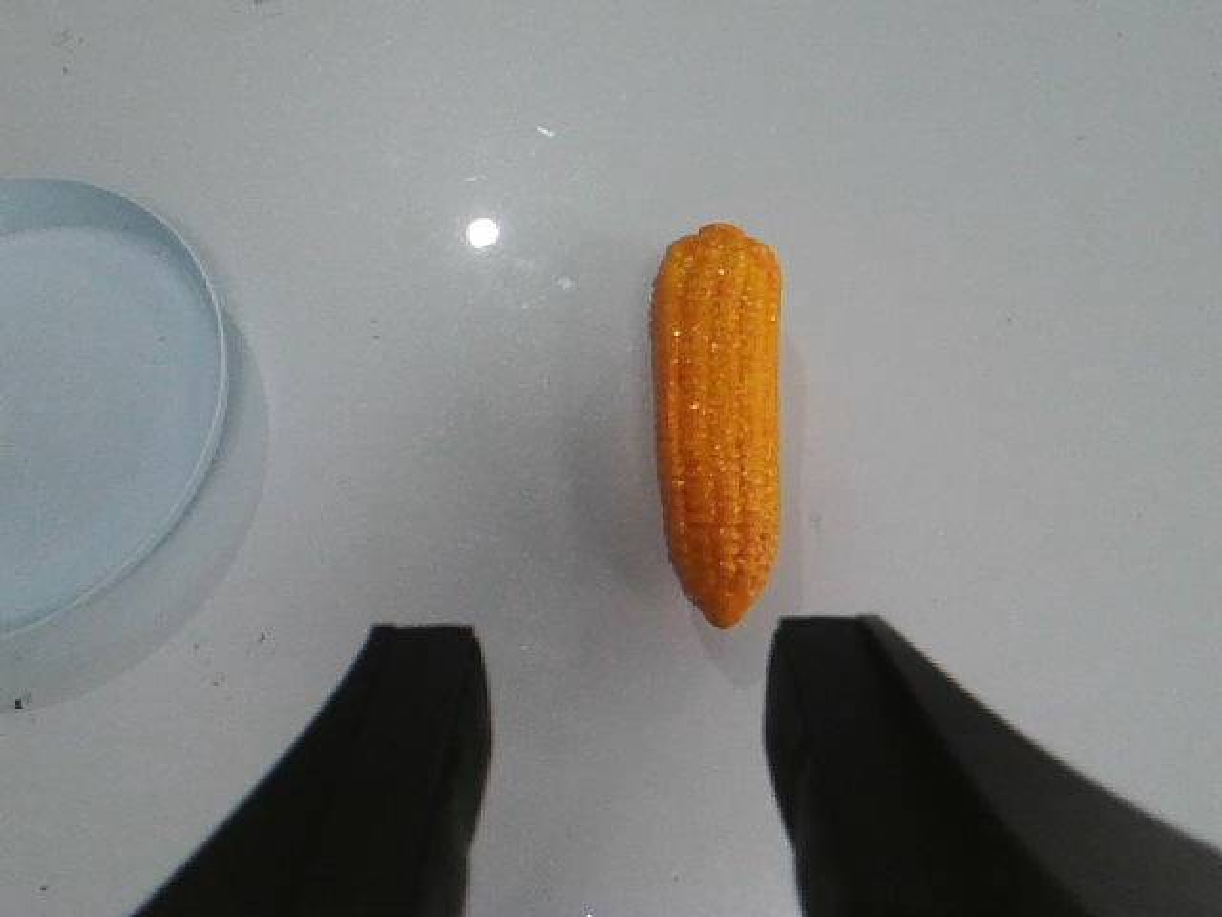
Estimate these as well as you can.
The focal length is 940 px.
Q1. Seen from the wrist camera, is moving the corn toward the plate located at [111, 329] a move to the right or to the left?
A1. left

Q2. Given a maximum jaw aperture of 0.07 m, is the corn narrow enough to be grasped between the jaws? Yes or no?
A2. yes

